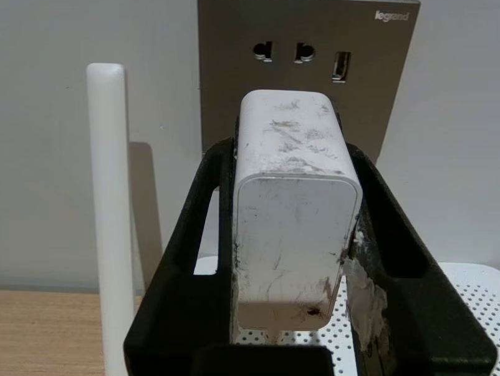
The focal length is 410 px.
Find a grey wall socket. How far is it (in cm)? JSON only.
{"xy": [286, 39], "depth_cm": 16.0}
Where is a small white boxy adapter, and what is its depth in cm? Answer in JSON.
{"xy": [297, 197], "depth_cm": 9.6}
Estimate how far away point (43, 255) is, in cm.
24.5
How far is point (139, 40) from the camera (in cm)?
17.0
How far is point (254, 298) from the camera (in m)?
0.114
